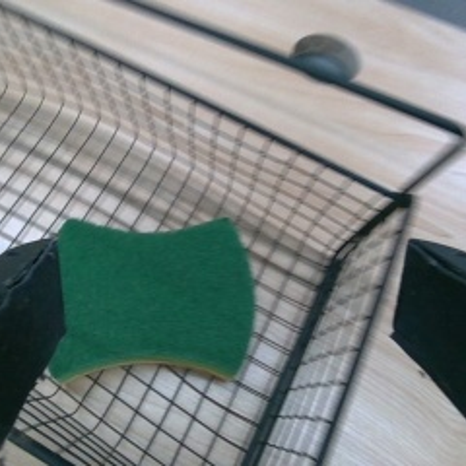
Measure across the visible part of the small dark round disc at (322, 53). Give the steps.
Actual size ~ 4.9 cm
Opposite edges: (295, 45), (360, 66)
Apparent size = sqrt((360 - 295)**2 + (66 - 45)**2) = 68 px
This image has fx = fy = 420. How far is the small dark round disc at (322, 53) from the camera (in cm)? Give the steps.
Depth = focal length * actual size / apparent size = 420 * 4.9 / 68 = 30.3 cm
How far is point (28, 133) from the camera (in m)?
0.260
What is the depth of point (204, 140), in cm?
26.4
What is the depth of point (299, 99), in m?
0.282
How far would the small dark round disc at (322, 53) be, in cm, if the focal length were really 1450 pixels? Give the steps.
Depth = focal length * actual size / apparent size = 1450 * 4.9 / 68 = 104.5 cm
